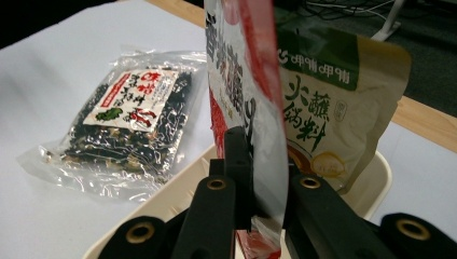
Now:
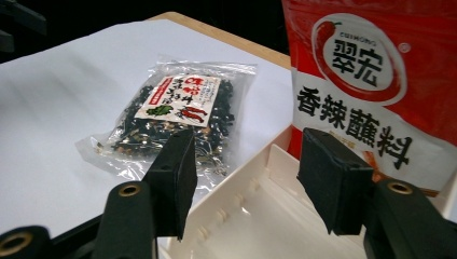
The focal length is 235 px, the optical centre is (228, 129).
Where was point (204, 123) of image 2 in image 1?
[151, 127]
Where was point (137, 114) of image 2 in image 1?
[86, 120]
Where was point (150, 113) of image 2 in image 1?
[98, 118]
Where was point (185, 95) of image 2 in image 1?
[138, 95]
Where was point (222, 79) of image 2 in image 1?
[181, 72]
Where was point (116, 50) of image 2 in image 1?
[84, 40]
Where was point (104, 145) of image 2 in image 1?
[53, 153]
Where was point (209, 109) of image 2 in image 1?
[159, 110]
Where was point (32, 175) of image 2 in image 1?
out of view
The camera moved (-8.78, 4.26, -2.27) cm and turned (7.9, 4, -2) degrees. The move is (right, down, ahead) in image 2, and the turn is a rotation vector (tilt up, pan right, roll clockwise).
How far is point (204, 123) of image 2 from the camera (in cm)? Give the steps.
Match in image 1: (151, 127)
Lens distortion: small
Without the rotation = (151, 127) rotated by (-7.9, -4, 2) degrees = (131, 157)
Shift in x = 131 - 204 = -73 px
Pixels from centre = 131 - 228 = -97 px
Depth = (focal length * move right - pixels from centre * move ahead) / shift = (235 * (-8.78) - (-97) * (-2.27)) / (-73) = (-2063.3 - 220.19) / (-73) = -2283.49 / (-73) = 31.3 cm
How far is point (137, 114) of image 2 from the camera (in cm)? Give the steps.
Match in image 1: (86, 120)
Lens distortion: small
Without the rotation = (86, 120) rotated by (-7.9, -4, 2) degrees = (62, 147)
Shift in x = 62 - 137 = -75 px
Pixels from centre = 62 - 228 = -166 px
Depth = (focal length * move right - pixels from centre * move ahead) / shift = (235 * (-8.78) - (-166) * (-2.27)) / (-75) = (-2063.3 - 376.82) / (-75) = -2440.12 / (-75) = 32.5 cm
